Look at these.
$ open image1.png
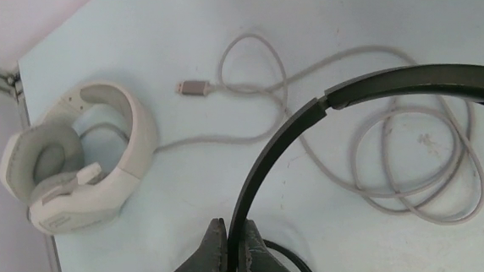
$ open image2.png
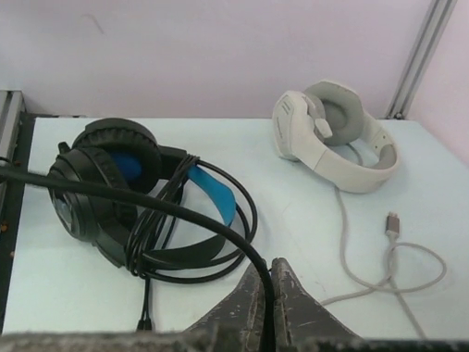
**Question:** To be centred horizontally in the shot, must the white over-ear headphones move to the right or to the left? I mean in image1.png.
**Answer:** right

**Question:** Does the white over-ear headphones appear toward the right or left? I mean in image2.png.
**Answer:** right

